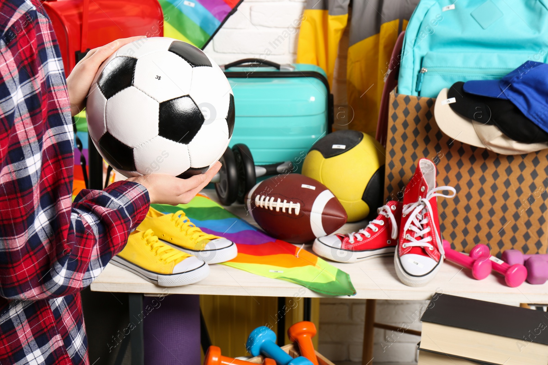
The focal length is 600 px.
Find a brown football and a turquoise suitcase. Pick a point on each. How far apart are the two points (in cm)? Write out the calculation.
Brown football: pixel (295, 208), depth ~ 114.4 cm
Turquoise suitcase: pixel (279, 109), depth ~ 139.4 cm
Offset in the image plane ~ 22.2 cm
Depth offset = 139.4 - 114.4 = 25.0 cm
Total distance = sqrt(offset in the image plane**2 + depth offset**2) = sqrt(22.2**2 + 25.0**2) = 33.4 cm
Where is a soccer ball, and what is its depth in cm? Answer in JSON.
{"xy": [160, 109], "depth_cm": 90.6}
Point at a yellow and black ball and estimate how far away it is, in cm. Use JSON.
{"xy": [349, 170], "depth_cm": 124.4}
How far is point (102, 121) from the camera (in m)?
0.916
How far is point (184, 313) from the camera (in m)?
1.173
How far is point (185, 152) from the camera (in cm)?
92.8
